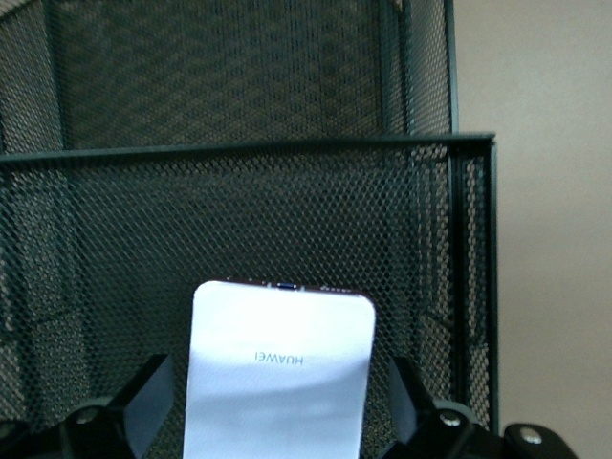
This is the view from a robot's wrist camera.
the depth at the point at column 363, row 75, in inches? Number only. 10.9
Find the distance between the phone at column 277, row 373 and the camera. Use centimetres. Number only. 14.7
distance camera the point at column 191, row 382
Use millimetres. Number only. 148
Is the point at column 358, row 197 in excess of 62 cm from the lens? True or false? false
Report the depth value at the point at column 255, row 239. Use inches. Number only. 11.0
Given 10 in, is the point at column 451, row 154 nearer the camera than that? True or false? true
